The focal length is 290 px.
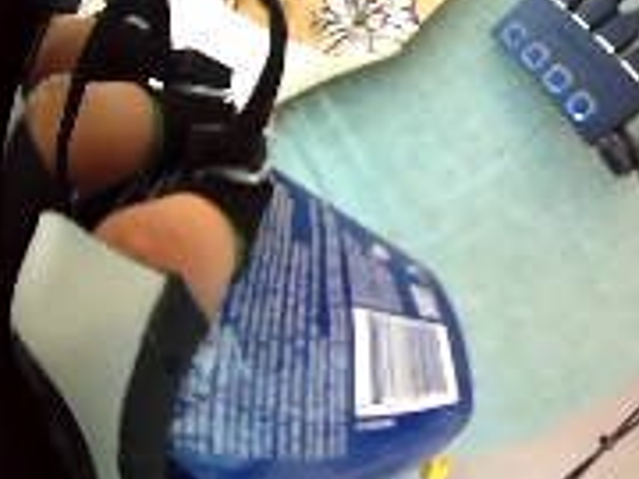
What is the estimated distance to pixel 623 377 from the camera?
11.6 cm

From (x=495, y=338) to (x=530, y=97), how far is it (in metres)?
0.160

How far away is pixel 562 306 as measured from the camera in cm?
13.4

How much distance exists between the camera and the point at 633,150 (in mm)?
71

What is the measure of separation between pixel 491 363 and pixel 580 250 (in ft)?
0.337

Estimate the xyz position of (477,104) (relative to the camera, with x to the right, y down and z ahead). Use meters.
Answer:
(0.085, -0.078, 0.136)

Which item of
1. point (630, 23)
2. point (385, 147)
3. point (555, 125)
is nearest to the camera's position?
point (630, 23)

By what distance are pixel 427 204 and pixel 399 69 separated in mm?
87

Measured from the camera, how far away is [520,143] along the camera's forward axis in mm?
128

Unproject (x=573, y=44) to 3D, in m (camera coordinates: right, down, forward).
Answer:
(0.108, -0.095, 0.076)

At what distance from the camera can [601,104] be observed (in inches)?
2.88

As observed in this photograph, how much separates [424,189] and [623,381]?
8.51 inches

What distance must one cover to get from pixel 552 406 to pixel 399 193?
207 mm

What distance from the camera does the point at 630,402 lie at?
0.116 metres

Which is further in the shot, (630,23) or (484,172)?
(484,172)

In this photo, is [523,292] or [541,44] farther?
[523,292]

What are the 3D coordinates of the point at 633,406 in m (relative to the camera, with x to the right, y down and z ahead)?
(0.227, 0.162, 0.114)

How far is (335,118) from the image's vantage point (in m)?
0.186

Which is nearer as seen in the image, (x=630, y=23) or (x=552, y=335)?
(x=630, y=23)

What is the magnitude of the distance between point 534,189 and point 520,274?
54 mm

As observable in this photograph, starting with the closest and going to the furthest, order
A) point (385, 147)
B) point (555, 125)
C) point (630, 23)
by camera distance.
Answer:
1. point (630, 23)
2. point (555, 125)
3. point (385, 147)

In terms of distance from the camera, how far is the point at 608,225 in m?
0.108

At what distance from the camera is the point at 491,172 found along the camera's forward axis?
14.0cm
